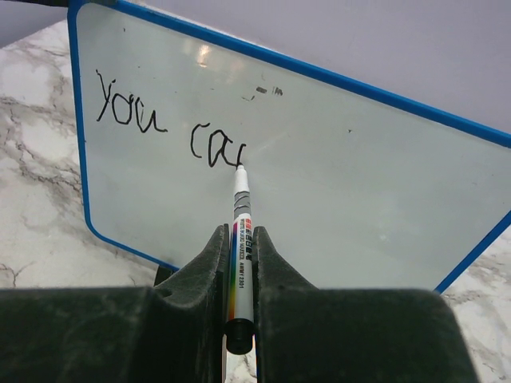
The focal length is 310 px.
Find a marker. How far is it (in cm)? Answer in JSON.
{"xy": [240, 315], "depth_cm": 9.4}
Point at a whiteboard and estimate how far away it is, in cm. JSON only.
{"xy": [380, 189], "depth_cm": 20.4}
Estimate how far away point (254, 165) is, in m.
0.22
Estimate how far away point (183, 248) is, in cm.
27.9
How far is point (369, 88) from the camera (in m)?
0.17
